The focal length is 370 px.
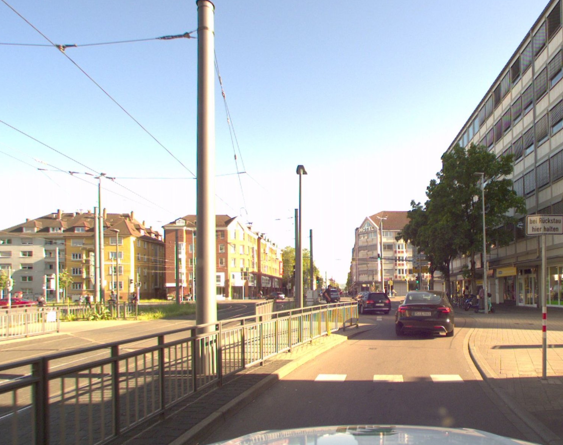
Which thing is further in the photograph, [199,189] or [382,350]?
[382,350]

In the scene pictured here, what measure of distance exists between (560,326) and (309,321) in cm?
1061

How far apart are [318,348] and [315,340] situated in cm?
144

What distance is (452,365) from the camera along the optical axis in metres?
6.32

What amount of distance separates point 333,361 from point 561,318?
1467cm

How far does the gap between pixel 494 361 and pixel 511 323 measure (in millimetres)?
8594

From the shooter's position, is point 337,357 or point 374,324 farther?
point 374,324

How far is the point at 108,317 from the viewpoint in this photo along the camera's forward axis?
20550 millimetres

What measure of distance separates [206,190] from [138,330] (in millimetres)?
10659

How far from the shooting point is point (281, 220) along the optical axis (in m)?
23.5

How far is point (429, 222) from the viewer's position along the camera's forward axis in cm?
2574

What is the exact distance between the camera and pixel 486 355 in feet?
22.9

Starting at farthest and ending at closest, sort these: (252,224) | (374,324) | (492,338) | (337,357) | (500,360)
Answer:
(252,224)
(374,324)
(492,338)
(337,357)
(500,360)

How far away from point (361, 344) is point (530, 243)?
21.7 metres

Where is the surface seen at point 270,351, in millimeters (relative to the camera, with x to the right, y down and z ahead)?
(-230, 2825, 8063)

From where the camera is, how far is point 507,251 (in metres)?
27.6

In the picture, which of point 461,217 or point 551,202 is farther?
point 461,217

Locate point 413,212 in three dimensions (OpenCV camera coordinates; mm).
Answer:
(12452, -1031, 33348)

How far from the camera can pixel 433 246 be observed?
81.9ft

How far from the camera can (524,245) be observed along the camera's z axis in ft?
81.2

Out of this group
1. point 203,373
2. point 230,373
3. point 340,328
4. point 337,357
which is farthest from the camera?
point 340,328

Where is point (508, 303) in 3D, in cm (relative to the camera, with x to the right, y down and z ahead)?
(1884, 641, 2687)

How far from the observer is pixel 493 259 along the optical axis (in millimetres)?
30557
